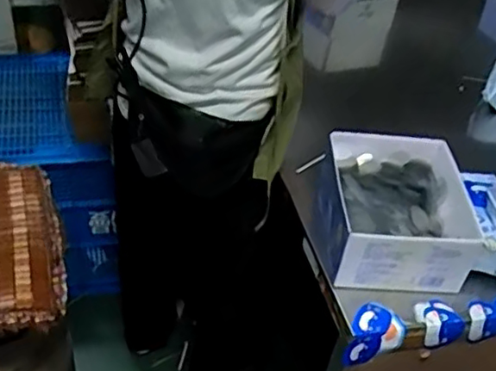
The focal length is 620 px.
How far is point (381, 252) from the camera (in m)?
0.916
